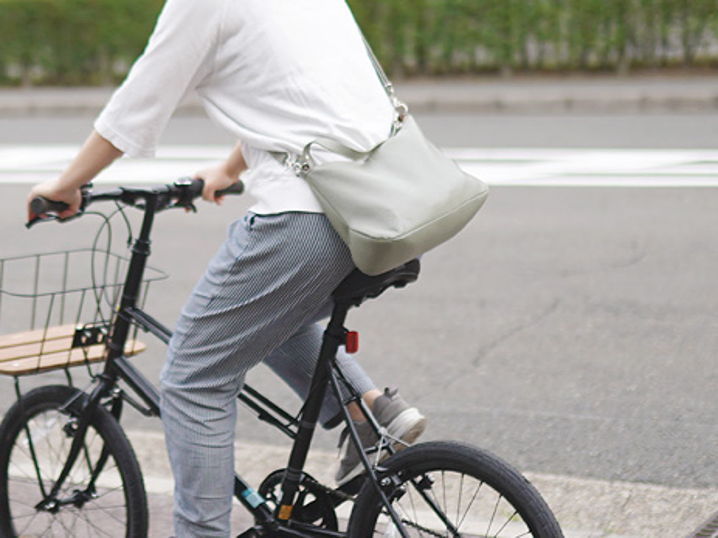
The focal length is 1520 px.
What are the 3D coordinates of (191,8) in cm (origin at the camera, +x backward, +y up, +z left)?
(-305, 52, 34)

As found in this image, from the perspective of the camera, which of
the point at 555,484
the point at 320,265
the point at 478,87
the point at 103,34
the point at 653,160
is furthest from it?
the point at 103,34

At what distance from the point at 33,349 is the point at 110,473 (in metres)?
0.36

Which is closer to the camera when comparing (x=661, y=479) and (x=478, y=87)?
(x=661, y=479)

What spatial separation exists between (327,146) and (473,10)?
1729cm

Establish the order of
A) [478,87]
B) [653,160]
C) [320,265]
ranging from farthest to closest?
[478,87], [653,160], [320,265]

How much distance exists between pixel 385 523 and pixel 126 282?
0.89 m

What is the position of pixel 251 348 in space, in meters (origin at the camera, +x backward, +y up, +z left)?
(-3.23, -0.17, 0.23)

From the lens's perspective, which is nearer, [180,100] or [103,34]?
[180,100]

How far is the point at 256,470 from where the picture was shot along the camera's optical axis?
5142mm

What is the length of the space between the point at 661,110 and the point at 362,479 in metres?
13.4

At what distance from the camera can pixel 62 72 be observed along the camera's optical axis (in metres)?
24.2

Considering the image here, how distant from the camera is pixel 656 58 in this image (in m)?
19.2

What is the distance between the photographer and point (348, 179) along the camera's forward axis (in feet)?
9.82

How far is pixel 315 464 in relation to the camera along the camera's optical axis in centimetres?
523

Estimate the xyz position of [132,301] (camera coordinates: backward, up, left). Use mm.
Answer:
(-3685, -77, 543)

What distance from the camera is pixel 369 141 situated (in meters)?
3.04

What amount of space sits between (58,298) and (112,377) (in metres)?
4.63

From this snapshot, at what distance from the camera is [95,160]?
320cm

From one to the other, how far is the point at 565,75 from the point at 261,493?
1691 centimetres

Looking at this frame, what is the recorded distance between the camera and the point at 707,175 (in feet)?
35.5

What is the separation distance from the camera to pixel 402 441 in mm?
3271

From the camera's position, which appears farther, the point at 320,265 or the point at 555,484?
the point at 555,484
